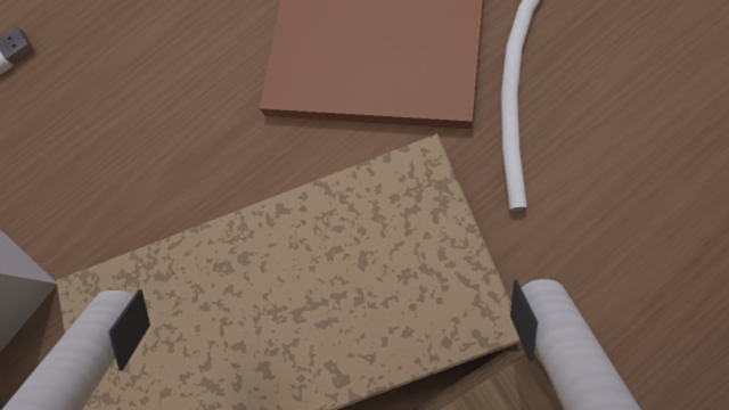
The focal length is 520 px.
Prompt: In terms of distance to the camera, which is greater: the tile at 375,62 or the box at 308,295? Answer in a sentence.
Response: Comparing the tile at 375,62 with the box at 308,295, the object at greater depth is the tile.

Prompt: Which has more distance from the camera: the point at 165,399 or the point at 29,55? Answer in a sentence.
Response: In terms of distance to the camera, between the point at 29,55 and the point at 165,399 the larger belongs to the point at 29,55.

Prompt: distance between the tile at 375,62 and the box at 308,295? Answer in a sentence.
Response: In the real scene, the tile at 375,62 and the box at 308,295 are separated by 9.7 centimeters, point to point.

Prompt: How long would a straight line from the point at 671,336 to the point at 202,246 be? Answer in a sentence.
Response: Going straight from the point at 671,336 to the point at 202,246 covers 16.1 centimeters.

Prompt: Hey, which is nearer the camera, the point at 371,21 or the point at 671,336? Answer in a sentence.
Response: Between the point at 371,21 and the point at 671,336, the lens is nearest to the point at 671,336.

